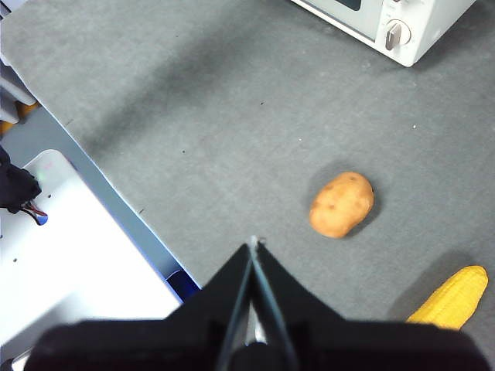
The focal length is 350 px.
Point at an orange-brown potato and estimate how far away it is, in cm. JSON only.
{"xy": [342, 203], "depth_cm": 41.7}
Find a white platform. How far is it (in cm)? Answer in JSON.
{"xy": [69, 254], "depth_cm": 50.5}
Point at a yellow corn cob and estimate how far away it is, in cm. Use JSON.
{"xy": [451, 297], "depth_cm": 37.8}
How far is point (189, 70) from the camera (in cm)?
59.6
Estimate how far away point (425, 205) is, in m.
0.458
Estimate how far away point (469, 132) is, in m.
0.484
